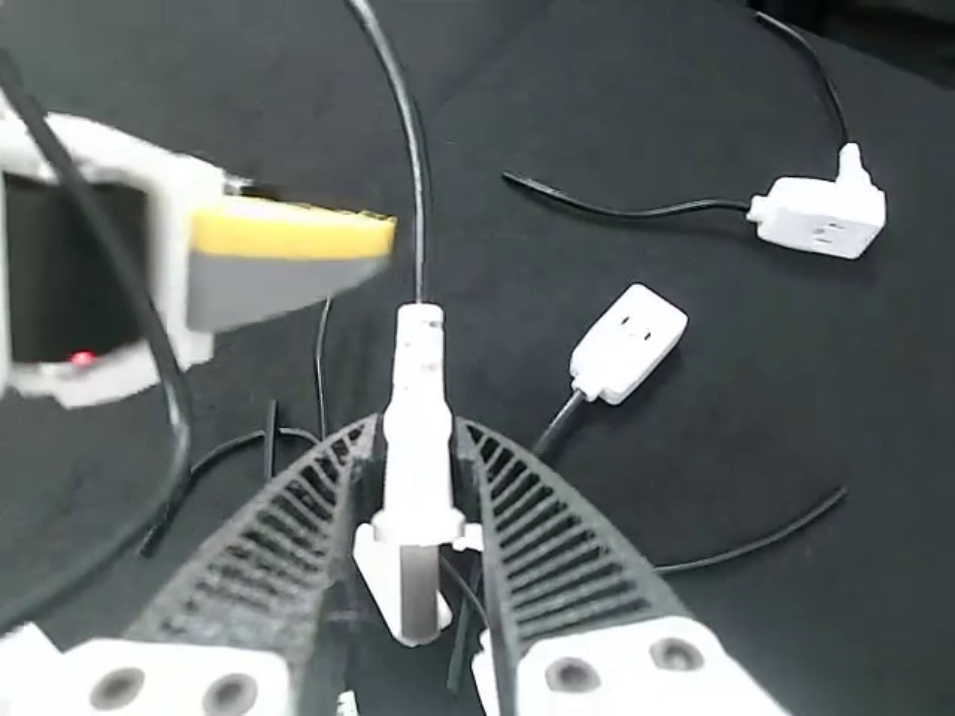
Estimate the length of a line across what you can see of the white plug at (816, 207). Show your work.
Real size ≈ 4.4 cm
Endpoints: (800, 177), (844, 257)
Size in pixels = √((844 − 800)² + (257 − 177)²) = 91 px
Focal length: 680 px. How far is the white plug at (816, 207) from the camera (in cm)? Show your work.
Depth = focal length × real size / size in pixels = 680 × 4.4 / 91 = 32.9 cm
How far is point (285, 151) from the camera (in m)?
0.390
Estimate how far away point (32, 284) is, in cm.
13.3
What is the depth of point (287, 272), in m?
0.158
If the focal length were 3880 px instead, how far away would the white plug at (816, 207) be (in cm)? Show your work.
Depth = focal length × real size / size in pixels = 3880 × 4.4 / 91 = 187.6 cm
